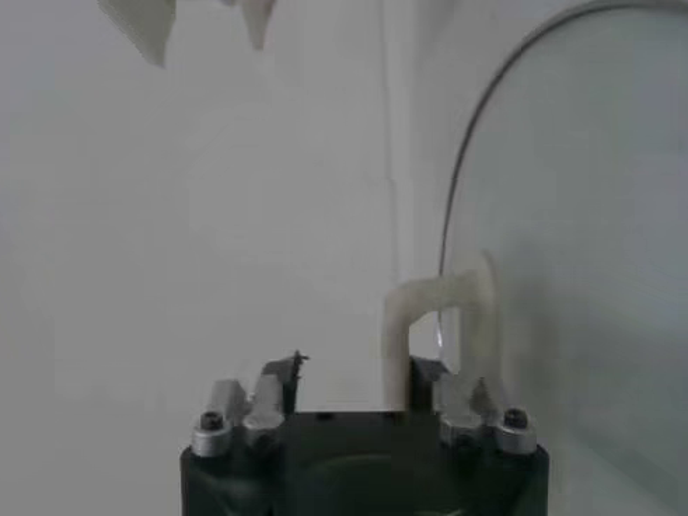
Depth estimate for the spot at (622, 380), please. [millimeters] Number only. 172
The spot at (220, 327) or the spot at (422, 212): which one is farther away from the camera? spot at (220, 327)
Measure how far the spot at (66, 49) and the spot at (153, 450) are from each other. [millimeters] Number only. 418
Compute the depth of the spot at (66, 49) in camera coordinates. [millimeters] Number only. 453
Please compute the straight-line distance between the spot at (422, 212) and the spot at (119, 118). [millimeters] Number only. 321
